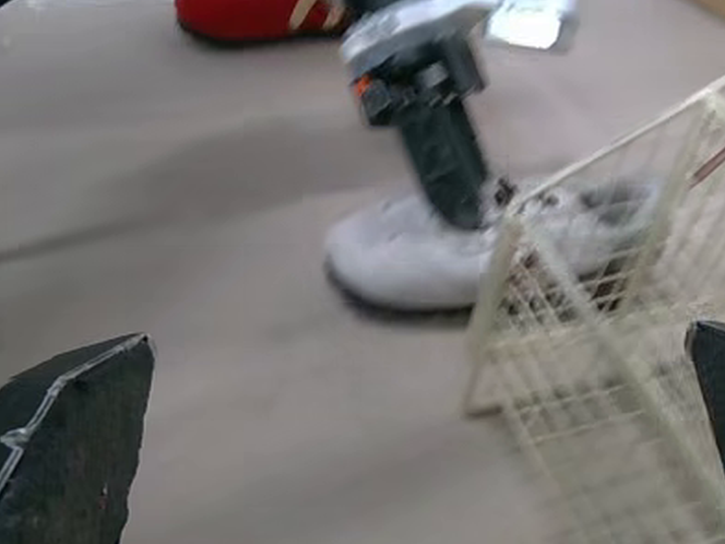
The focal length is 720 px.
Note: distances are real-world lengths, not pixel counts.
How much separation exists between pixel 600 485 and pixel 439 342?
9.1cm

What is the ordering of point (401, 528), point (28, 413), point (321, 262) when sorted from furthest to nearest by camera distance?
1. point (321, 262)
2. point (401, 528)
3. point (28, 413)

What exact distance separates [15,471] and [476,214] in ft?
0.901

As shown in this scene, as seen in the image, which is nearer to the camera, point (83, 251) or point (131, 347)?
point (131, 347)

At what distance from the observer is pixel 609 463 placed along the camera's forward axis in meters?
0.290

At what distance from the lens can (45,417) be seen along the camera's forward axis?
2.75 inches

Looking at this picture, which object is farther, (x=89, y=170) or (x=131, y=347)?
(x=89, y=170)

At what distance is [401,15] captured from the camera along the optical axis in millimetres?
341

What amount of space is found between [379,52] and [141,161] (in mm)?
157

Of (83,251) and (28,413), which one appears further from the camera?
(83,251)

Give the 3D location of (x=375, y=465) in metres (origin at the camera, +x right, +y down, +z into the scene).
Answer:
(0.004, 0.076, 0.282)

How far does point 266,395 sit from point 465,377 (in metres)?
0.087

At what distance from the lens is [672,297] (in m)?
0.347

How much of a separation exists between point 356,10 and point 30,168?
202 mm

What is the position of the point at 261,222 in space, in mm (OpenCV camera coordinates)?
(-54, -26, 382)

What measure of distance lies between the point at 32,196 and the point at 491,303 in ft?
0.863

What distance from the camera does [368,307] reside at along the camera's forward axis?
1.121 ft

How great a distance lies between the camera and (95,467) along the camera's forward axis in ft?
0.264

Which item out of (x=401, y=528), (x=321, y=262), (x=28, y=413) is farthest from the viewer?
(x=321, y=262)

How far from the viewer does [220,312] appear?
335mm

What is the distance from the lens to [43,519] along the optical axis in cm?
6.8

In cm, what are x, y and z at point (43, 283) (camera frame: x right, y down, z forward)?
(-15.3, 0.5, 34.2)

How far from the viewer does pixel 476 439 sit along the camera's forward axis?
0.966 ft
